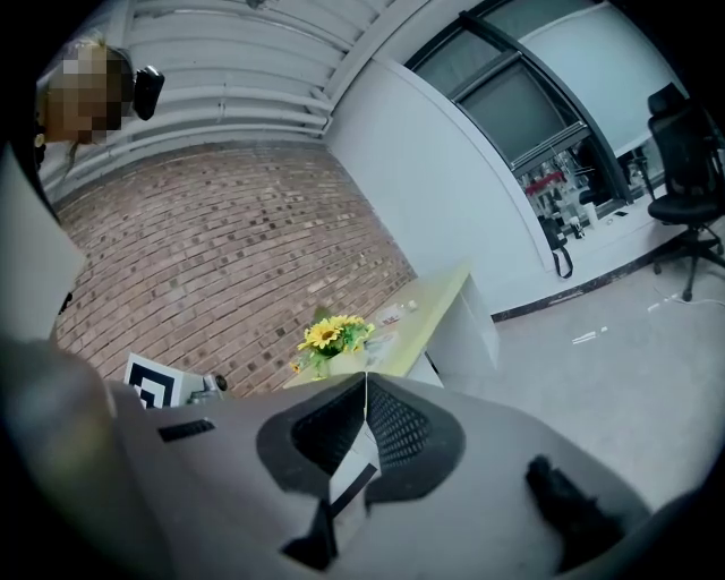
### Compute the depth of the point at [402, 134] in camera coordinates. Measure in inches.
44.2 inches

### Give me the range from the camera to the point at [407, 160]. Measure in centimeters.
122.2 centimeters

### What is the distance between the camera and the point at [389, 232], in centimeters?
163.7 centimeters

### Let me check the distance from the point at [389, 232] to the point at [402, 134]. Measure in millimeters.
904 millimeters

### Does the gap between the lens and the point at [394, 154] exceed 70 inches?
No

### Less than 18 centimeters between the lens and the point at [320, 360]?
No

